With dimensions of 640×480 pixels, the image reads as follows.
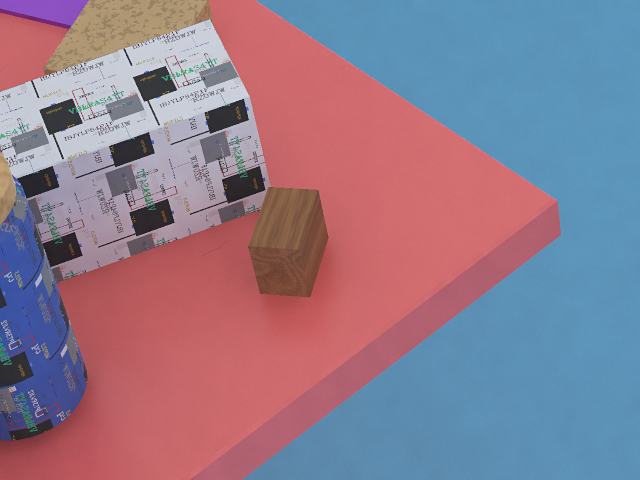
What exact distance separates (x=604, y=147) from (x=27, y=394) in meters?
1.087

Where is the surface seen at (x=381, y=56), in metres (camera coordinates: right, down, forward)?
(0.062, -0.186, 2.153)

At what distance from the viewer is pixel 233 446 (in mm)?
1030

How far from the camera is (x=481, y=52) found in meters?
2.134

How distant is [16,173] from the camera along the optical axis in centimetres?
106.5

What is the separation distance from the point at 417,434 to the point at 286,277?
2.467 ft

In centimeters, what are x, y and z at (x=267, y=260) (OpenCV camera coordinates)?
(-2.7, 1.0, 107.3)

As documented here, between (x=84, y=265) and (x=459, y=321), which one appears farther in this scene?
(x=459, y=321)

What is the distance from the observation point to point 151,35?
1.216m

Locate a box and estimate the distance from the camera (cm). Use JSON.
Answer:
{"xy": [134, 149], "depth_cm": 107.7}

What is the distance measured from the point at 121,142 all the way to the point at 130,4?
18.9 centimetres

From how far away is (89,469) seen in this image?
103.0 centimetres

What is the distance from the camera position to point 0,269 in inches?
38.00

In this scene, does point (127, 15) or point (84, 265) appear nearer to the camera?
point (84, 265)

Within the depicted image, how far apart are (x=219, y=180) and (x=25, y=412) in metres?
0.167

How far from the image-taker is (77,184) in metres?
1.080

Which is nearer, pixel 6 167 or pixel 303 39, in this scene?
pixel 6 167

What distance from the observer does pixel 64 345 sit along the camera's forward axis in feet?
3.371
